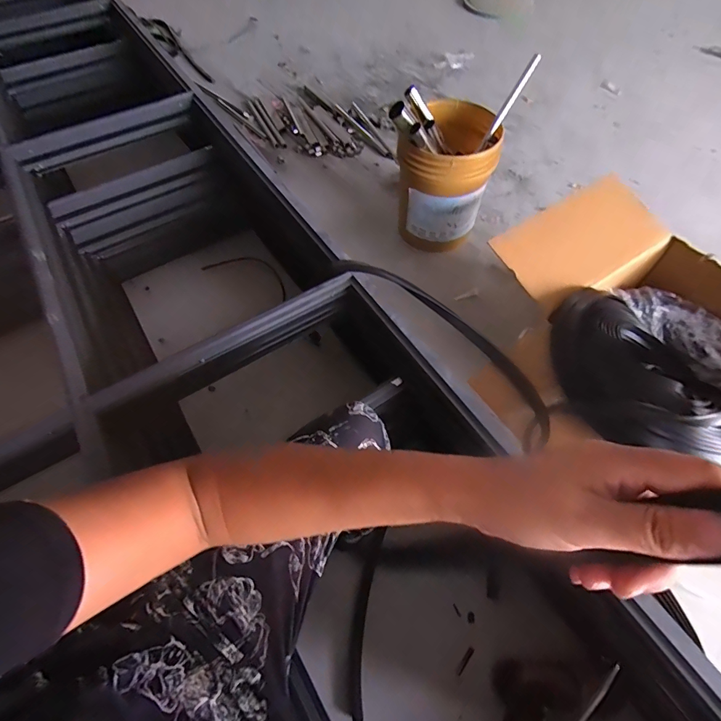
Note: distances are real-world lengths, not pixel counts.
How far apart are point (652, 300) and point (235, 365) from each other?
43.79 inches

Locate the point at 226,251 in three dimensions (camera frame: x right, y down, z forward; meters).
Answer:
(-0.496, -0.405, 1.477)

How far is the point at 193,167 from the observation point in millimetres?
1319

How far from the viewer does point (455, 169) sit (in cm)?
114.3

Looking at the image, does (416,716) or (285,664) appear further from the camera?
(416,716)

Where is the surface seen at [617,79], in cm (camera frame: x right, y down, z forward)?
(129.6, -141.7, 201.0)

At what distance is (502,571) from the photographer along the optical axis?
880 mm

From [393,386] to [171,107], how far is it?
121.8cm

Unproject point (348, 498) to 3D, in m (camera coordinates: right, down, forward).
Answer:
(-0.008, 0.095, 0.276)

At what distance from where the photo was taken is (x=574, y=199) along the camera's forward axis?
1.069m

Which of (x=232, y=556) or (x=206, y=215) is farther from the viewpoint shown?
(x=206, y=215)

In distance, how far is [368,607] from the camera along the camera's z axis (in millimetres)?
854

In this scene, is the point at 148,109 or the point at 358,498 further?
the point at 148,109

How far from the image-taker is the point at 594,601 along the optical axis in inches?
30.98

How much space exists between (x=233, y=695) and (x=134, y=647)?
113 mm

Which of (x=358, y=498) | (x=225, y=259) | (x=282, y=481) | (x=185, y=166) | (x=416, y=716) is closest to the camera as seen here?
(x=358, y=498)

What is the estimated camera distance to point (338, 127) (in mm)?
1801

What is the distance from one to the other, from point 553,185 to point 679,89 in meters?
1.100

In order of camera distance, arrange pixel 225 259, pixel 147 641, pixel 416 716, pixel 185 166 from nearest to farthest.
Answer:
pixel 147 641 < pixel 416 716 < pixel 185 166 < pixel 225 259

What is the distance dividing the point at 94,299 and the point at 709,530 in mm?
1149

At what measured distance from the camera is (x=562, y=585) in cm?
82.8

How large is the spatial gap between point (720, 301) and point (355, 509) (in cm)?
128.8

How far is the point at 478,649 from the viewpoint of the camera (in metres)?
0.825
